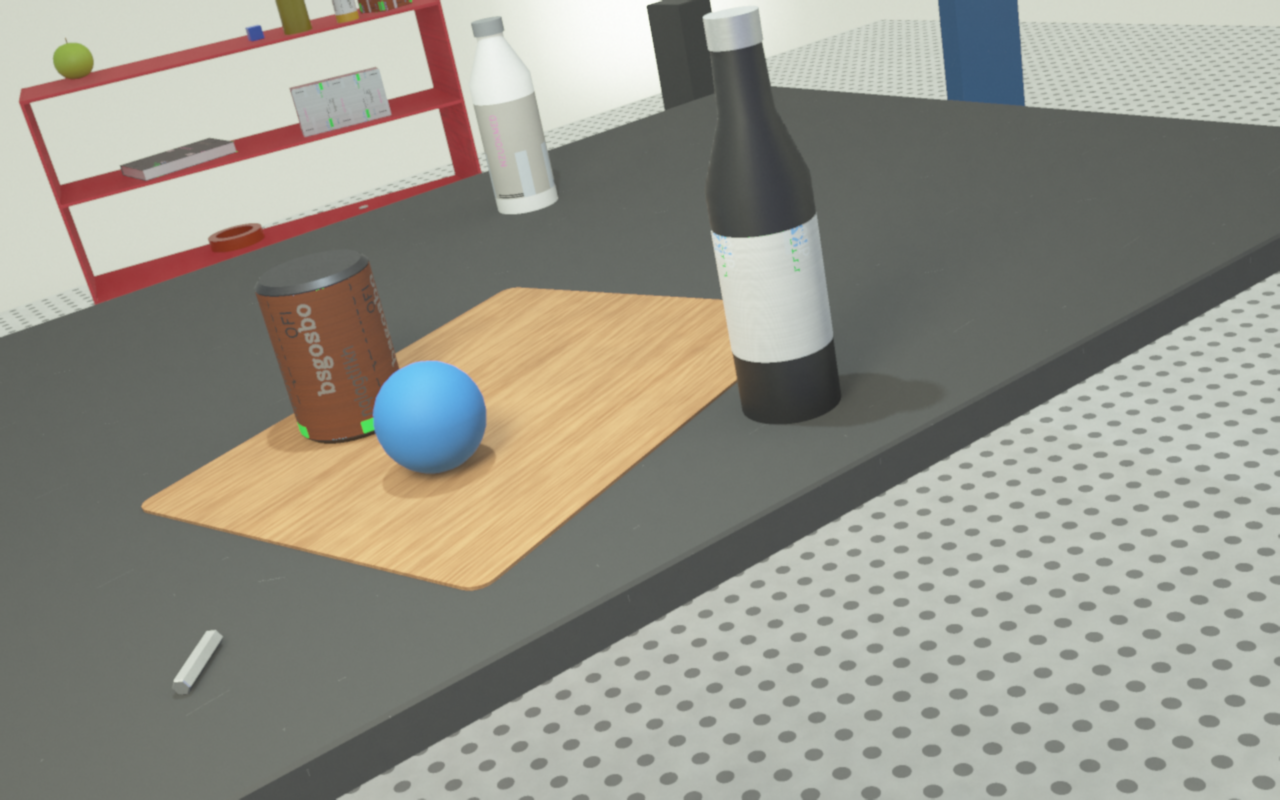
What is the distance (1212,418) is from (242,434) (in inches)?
81.31

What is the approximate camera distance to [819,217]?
44.20 inches

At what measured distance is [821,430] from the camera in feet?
2.500

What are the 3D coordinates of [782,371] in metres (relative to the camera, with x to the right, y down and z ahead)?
(0.081, -0.016, 0.764)

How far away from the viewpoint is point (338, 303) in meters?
0.833

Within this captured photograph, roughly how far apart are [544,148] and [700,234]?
24.5 cm

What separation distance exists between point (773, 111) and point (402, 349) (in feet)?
1.329

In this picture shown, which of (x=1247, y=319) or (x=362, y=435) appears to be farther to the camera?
(x=1247, y=319)

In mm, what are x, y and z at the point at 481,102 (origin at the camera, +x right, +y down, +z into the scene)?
(-151, -284, 1276)

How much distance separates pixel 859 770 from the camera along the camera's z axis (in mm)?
1805

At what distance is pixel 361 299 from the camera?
2.770 feet

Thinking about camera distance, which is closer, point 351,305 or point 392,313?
point 351,305

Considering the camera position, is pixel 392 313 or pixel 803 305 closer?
pixel 803 305

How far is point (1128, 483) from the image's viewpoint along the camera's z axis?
7.680 ft

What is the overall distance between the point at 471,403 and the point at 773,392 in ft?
0.574

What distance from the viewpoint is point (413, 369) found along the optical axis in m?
0.778

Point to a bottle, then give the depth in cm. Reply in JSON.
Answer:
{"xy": [766, 236], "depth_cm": 73.1}

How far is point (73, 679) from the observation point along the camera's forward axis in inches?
26.25
